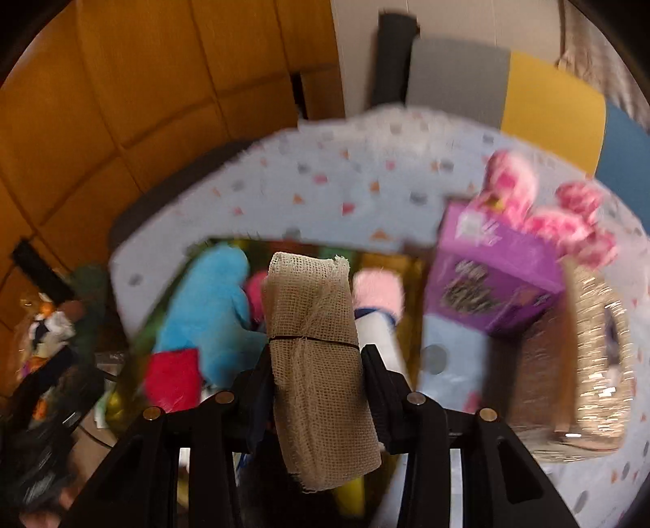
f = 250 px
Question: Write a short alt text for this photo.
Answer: A black gripper holds a rolled piece of beige woven cloth above a table with soft toys, a purple box and a shiny gold bag.

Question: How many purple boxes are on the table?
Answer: There is one purple box on the table.

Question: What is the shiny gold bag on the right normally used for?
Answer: Carrying personal belongings

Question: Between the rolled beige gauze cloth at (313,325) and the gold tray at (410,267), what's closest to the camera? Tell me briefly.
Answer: The rolled beige gauze cloth, I think.

